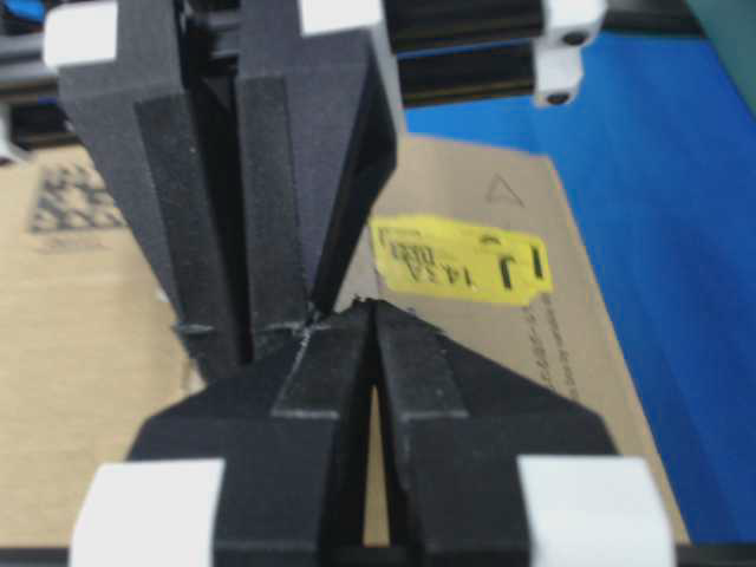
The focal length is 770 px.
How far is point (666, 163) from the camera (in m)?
0.475
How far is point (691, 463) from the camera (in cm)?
33.5
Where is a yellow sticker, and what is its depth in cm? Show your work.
Pixel: (461, 261)
Edges: (373, 249), (551, 271)
Size in the image = √((551 − 373)² + (271 − 249)²) = 179 px
Real size ≈ 5.9 cm
Depth = focal length × real size / size in the image = 770 × 5.9 / 179 = 25.4 cm
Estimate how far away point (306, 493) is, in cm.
7.6
